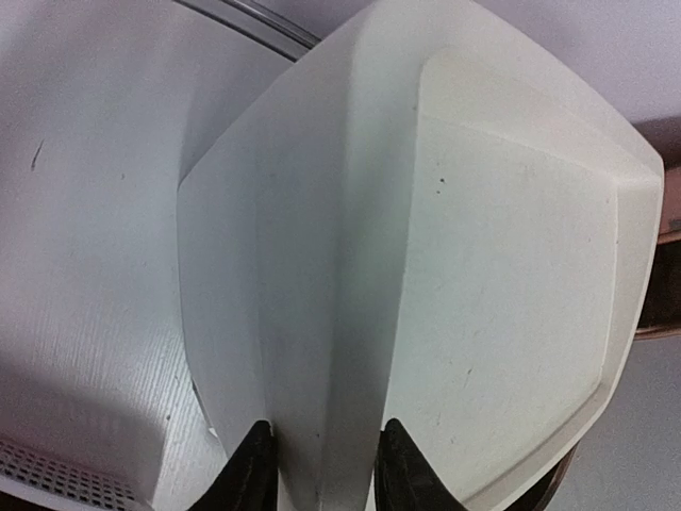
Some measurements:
Query: Give the depth of pixel <232, 22> relative to the camera.
Result: Close to 30.5 cm.
Query: how far away is pixel <484, 160> from pixel <232, 22>
Result: 30.6 cm
Query: Is pixel <139, 305> less than 50 cm from the camera? Yes or no?
Result: Yes
Query: For this image, is pixel <484, 160> less than 20 cm away from the camera? Yes or no?
Result: Yes
Query: What distance is pixel <99, 253> from the camera at?
Result: I'd say 25.8 cm.
Query: Please tell me the depth of pixel <420, 78> as seen from the camera.
Result: 6.1 cm from the camera.
Query: how far away is pixel <437, 108> from the camera in this shot
Result: 10.3 cm or so.
